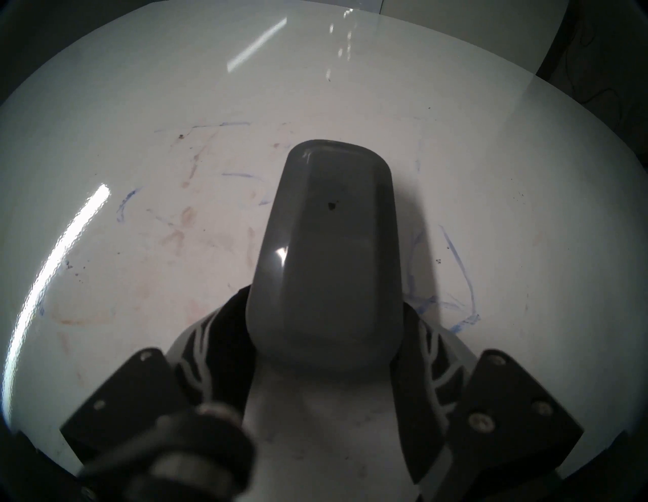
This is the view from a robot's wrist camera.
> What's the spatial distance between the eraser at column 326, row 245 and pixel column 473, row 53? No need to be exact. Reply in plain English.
The direct distance between the eraser at column 326, row 245 and pixel column 473, row 53 works out to 59 cm.
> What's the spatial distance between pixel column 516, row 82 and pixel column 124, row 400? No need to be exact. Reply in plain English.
The direct distance between pixel column 516, row 82 and pixel column 124, row 400 works out to 62 cm.
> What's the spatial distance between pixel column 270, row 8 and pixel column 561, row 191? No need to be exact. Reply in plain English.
The direct distance between pixel column 270, row 8 and pixel column 561, row 191 works out to 57 cm.
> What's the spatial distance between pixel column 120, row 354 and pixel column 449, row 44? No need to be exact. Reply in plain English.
The direct distance between pixel column 120, row 354 and pixel column 449, row 44 works out to 64 cm.
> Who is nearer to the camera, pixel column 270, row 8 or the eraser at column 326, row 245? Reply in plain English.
Depth-wise, of pixel column 270, row 8 and the eraser at column 326, row 245, the nearer is the eraser at column 326, row 245.
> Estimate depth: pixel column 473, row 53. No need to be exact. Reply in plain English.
The range from the camera to pixel column 473, row 53 is 41 cm.
